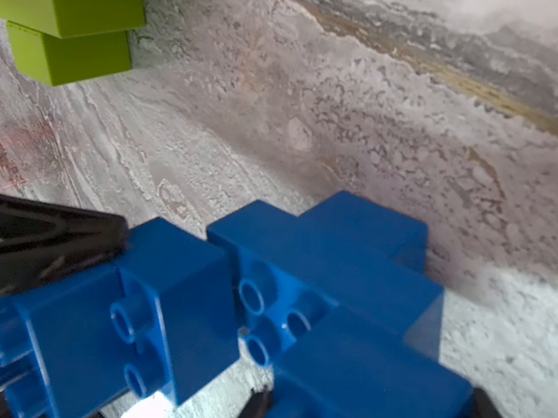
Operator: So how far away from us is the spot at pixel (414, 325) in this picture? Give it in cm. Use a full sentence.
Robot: Along the camera's viewing axis, the spot at pixel (414, 325) is 9.6 centimeters out.
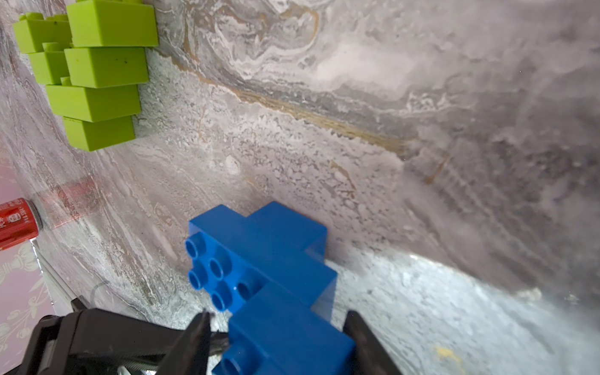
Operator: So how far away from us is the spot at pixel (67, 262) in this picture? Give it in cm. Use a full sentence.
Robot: Along the camera's viewing axis, the spot at pixel (67, 262) is 42.8 centimeters out.
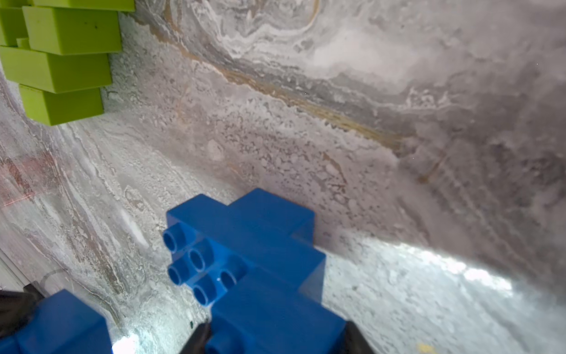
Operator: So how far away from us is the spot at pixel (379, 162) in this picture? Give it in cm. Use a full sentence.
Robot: Along the camera's viewing axis, the spot at pixel (379, 162) is 11.0 centimeters out.
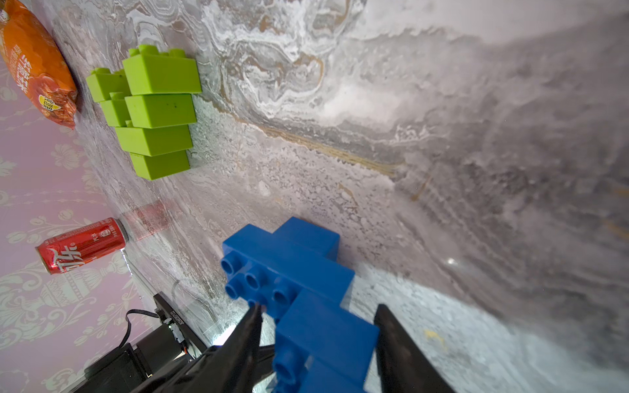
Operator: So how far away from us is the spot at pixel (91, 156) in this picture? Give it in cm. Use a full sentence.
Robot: Along the camera's viewing axis, the spot at pixel (91, 156) is 43.2 centimeters out.
